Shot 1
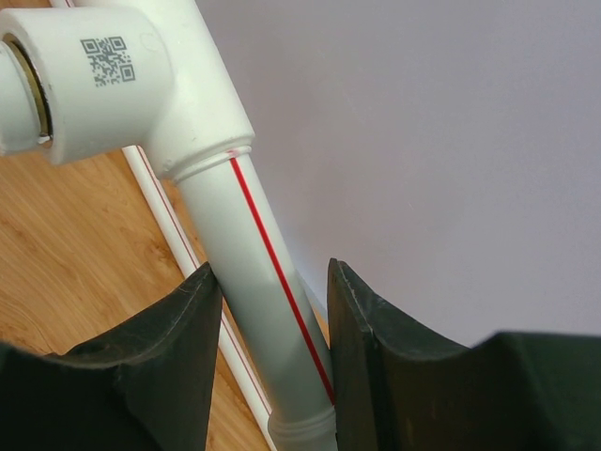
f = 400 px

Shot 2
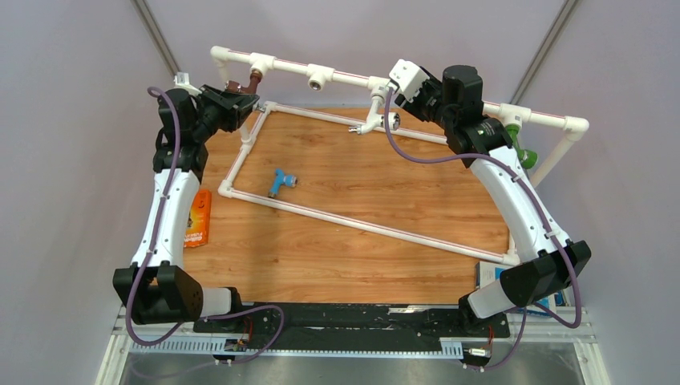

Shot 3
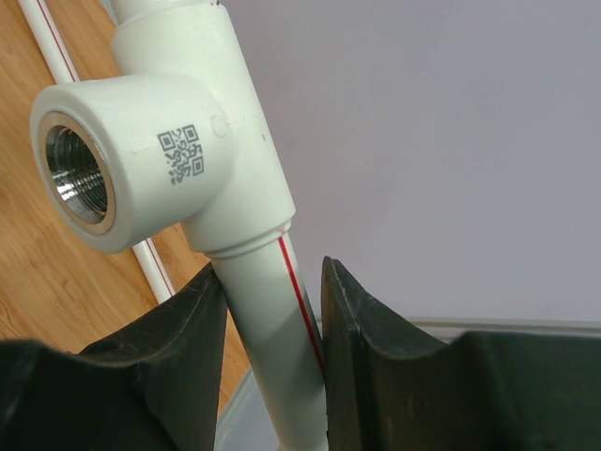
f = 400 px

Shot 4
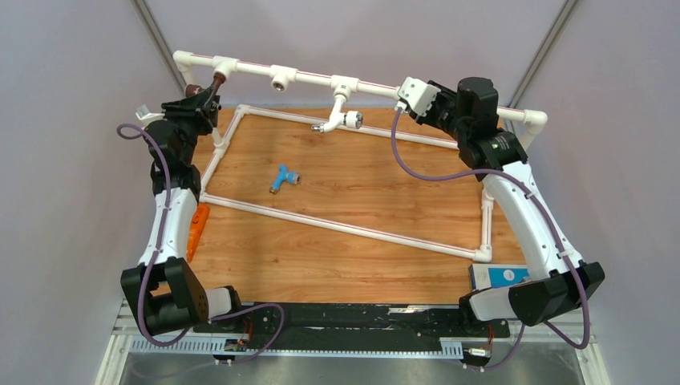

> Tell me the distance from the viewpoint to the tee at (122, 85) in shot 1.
9.4 centimeters
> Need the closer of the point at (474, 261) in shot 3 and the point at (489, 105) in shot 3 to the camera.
the point at (489, 105) in shot 3
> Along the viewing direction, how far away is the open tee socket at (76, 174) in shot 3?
9.1 centimeters
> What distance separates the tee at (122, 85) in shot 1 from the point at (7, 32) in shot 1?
2.7 centimeters
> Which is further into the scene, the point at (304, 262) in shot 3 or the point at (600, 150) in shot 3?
the point at (304, 262) in shot 3
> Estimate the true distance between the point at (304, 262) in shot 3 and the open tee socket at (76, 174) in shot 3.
60.0 centimeters
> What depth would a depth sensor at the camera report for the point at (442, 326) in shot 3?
62.5 centimeters
